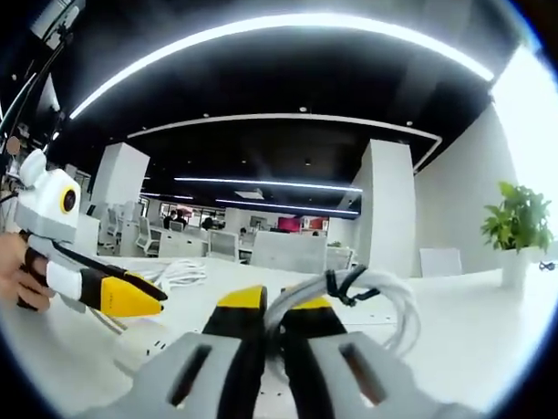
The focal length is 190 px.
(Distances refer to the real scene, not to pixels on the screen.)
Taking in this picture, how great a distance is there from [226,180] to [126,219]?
2660 mm

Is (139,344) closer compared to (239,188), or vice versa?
(139,344)

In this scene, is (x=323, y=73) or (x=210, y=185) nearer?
(x=323, y=73)

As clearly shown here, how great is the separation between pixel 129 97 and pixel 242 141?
2403 millimetres

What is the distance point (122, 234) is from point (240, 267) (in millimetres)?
3440

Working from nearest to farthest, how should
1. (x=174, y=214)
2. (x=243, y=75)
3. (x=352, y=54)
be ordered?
1. (x=352, y=54)
2. (x=243, y=75)
3. (x=174, y=214)

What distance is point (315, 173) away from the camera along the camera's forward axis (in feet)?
14.173

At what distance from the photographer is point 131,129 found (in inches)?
120.02

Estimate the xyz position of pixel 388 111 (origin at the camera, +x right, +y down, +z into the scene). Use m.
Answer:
(1.568, -1.372, 2.152)

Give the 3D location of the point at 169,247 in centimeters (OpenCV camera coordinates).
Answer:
(-160.7, 57.0, 246.3)

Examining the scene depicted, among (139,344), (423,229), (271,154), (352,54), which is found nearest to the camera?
(139,344)

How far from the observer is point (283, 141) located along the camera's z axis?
3.338m

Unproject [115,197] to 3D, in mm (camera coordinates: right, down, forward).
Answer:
(-3541, -240, 3055)

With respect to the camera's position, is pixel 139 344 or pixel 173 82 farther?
pixel 173 82

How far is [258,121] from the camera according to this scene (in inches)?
114.11

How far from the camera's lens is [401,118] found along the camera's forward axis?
85.76 inches

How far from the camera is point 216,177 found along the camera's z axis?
15.772ft

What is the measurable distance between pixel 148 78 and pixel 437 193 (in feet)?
15.786

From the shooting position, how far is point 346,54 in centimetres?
147.6

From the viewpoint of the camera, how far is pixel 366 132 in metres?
2.683

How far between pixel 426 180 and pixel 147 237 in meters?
4.940

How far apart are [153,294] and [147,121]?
4.106m

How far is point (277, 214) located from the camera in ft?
16.343
